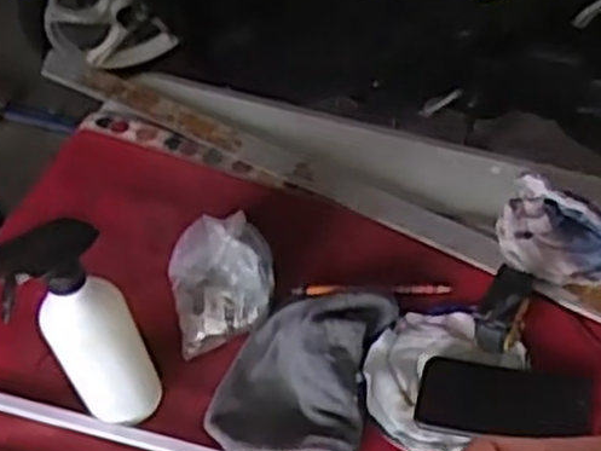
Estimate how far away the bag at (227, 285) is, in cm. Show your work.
Opposite edges: (204, 215), (204, 354)
True size: about 13.3 cm
Size in pixels = 354 - 215 = 139 px
Focal length: about 910 px
Depth = focal length * true size / size in pixels = 910 * 13.3 / 139 = 87.1 cm
